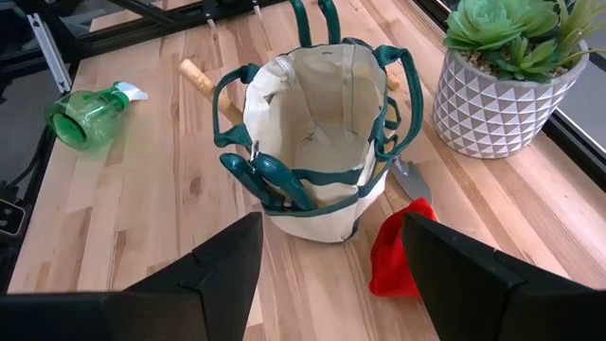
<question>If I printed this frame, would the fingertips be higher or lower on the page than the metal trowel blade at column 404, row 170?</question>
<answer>lower</answer>
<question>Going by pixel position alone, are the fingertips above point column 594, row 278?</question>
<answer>yes</answer>
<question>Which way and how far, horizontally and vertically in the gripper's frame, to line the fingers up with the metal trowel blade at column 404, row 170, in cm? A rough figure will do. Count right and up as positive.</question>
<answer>[11, -8]</answer>
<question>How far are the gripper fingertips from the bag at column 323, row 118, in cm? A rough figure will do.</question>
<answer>34</answer>
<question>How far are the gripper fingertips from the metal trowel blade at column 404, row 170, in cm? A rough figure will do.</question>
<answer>31</answer>
